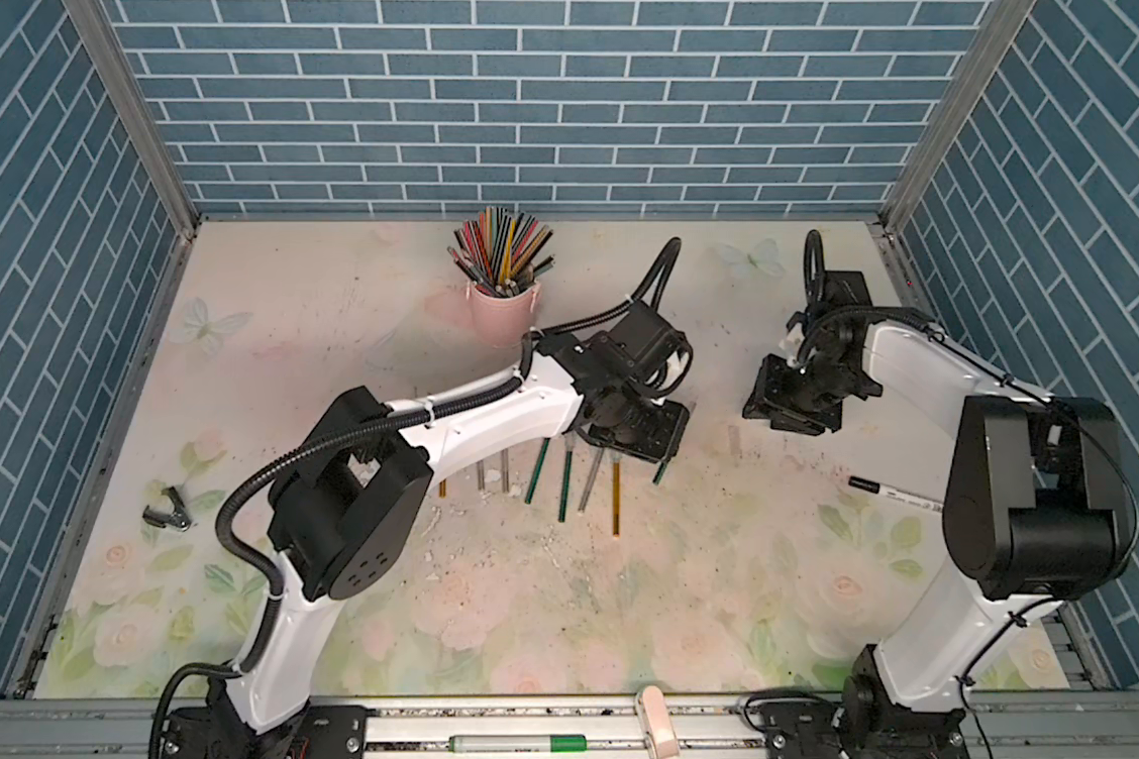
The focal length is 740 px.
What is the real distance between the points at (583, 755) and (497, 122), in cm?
81.7
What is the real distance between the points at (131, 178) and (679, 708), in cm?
102.0
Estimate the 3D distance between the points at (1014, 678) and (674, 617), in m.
0.364
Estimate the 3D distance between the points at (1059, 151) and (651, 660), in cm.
77.5
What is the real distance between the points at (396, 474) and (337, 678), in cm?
43.1
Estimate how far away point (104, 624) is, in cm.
83.2
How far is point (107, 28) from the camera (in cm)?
99.0
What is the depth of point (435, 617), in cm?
83.9
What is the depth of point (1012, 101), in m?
0.991
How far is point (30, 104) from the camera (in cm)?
87.1
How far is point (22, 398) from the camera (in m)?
0.858
